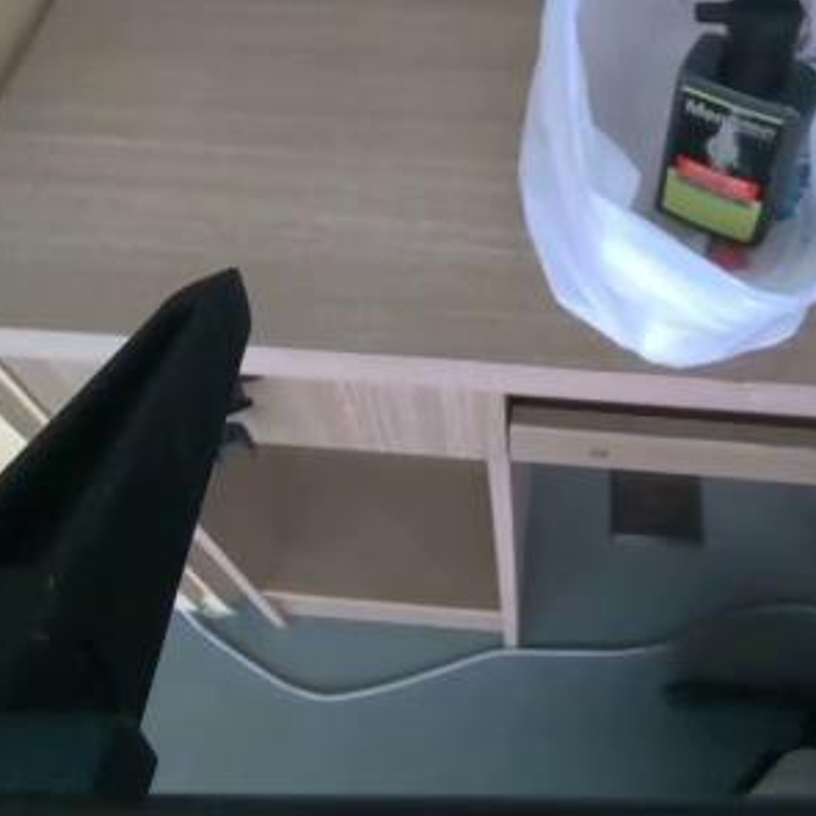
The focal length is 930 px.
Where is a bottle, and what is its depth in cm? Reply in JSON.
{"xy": [748, 89], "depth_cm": 40.3}
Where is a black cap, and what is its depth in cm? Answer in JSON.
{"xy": [762, 17], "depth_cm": 38.3}
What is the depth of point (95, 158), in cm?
51.8
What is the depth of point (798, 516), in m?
1.141
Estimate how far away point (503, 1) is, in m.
0.595
